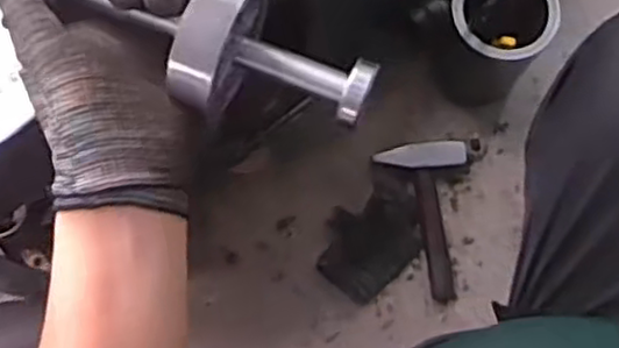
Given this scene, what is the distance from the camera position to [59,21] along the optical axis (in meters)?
0.423

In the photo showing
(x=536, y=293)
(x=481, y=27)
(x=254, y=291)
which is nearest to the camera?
(x=536, y=293)

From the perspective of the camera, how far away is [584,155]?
0.596 metres

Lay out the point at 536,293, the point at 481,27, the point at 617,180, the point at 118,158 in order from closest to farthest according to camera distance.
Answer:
the point at 118,158
the point at 617,180
the point at 536,293
the point at 481,27

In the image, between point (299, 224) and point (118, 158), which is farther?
point (299, 224)

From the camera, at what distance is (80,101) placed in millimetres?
392

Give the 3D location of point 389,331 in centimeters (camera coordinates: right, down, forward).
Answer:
(9.5, 18.9, 98.2)

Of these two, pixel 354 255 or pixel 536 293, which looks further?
pixel 354 255

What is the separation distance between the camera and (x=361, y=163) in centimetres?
100.9

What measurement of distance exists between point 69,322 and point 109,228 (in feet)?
0.187

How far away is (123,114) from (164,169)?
3.5cm

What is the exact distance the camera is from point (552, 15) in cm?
90.3

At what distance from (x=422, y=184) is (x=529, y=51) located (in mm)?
217

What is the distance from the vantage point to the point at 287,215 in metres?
1.008

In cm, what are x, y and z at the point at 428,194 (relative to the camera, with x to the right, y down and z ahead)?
(14.9, 2.6, 101.6)

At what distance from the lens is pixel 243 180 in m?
1.010

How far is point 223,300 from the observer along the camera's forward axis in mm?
991

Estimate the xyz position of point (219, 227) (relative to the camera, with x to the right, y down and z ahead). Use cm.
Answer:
(-11.4, 6.7, 100.6)

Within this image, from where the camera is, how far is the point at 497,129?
3.512 ft

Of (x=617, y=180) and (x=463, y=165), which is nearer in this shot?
(x=617, y=180)

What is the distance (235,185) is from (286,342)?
0.665 ft

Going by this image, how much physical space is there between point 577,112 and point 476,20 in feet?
1.056

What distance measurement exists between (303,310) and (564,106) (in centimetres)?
47.6
